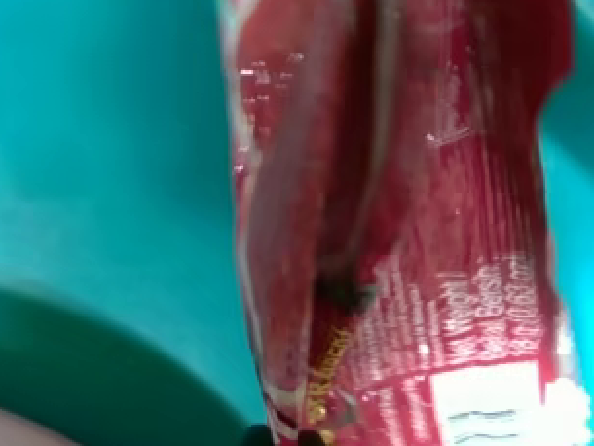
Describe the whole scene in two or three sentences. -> A shiny, crumpled red wrapper with white printed text fills much of the view, shown close up and blurry. Behind it is a teal surface with a darker green curved area at the lower left. Dark tips, likely the gripper's, are just visible at the bottom edge.
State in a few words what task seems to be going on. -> Picking up or moving a red packet.
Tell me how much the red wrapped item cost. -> Can't tell its price from the photo.
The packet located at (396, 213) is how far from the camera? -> About 0.097 m.
